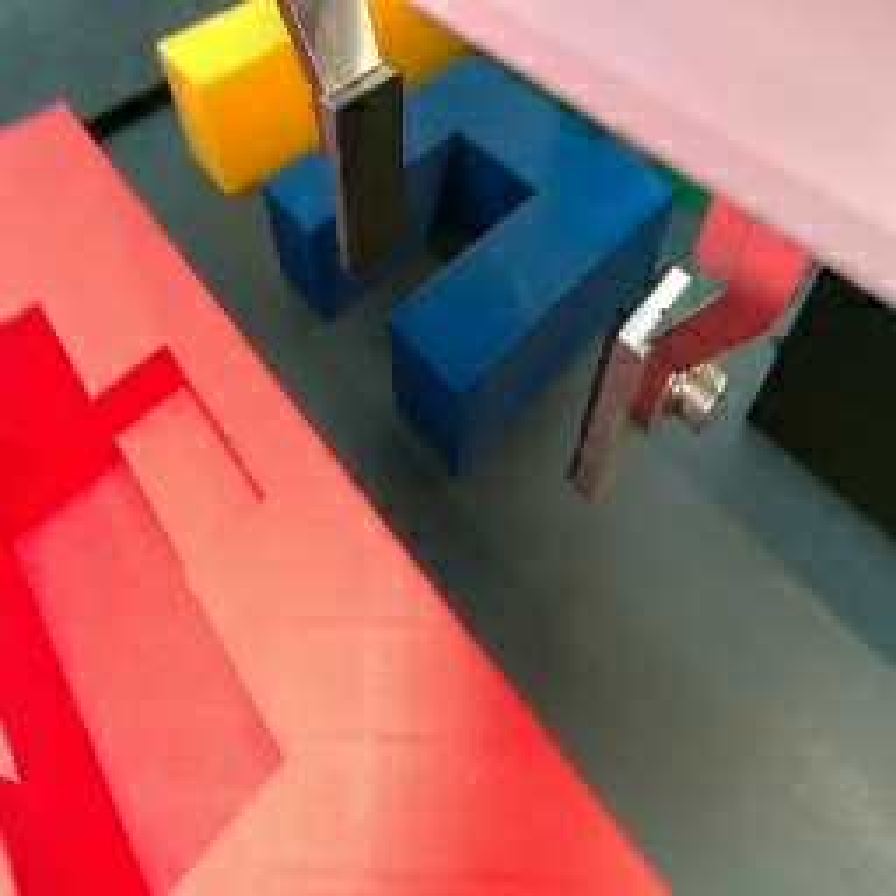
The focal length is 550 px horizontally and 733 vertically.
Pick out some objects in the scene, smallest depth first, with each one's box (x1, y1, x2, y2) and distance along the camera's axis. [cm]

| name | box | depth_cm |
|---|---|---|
| black block | [749, 270, 896, 536] | 14.9 |
| blue U-shaped block | [266, 56, 672, 472] | 17.2 |
| yellow block | [158, 0, 466, 192] | 21.7 |

